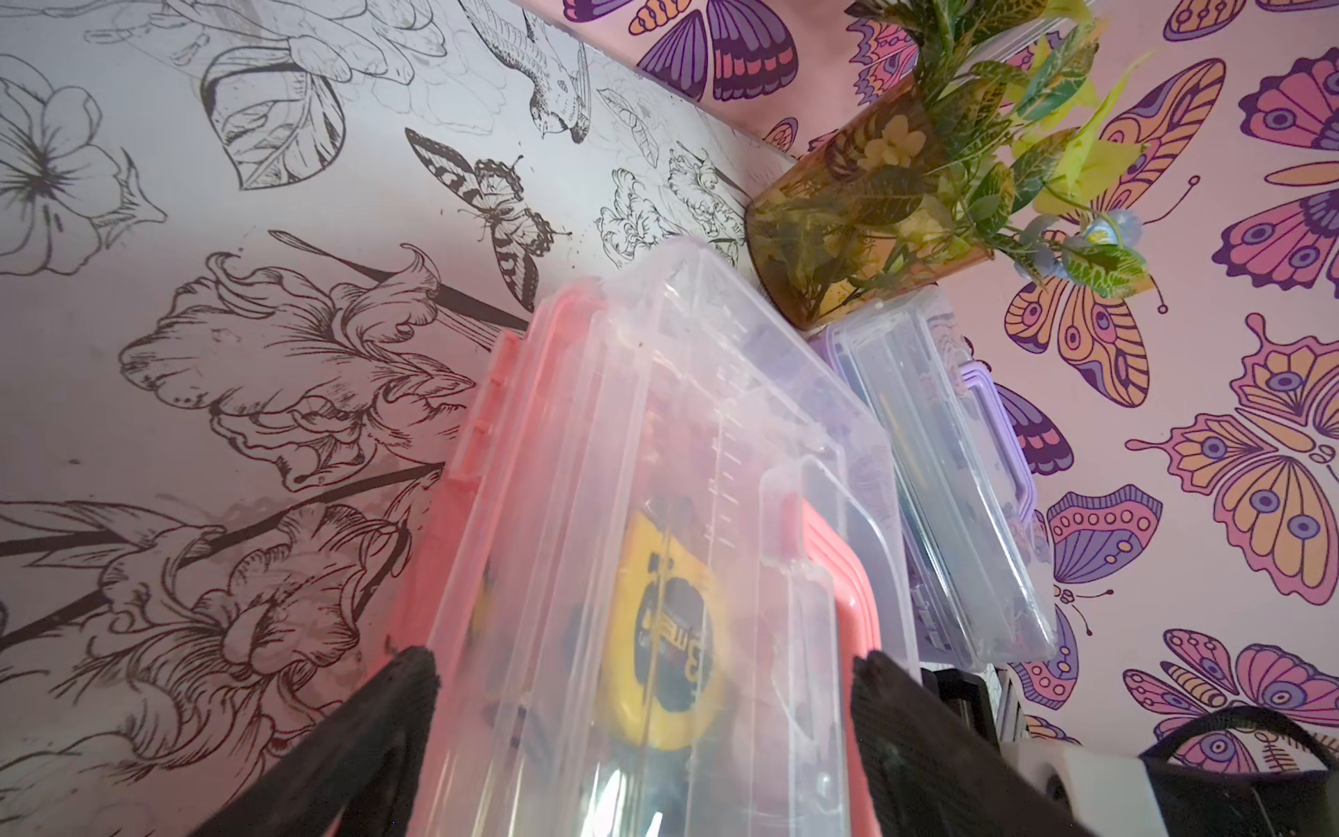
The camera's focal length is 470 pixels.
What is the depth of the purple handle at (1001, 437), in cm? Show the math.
Actual size ≈ 12.1 cm
Endpoints: (970, 361), (1032, 510)
Apparent size = √((1032 − 970)² + (510 − 361)²) = 161 px
Distance = focal length × actual size ÷ apparent size = 470 × 12.1 ÷ 161 = 35.3 cm
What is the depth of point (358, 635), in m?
0.158
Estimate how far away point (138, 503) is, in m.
0.131
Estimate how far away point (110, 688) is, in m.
0.119
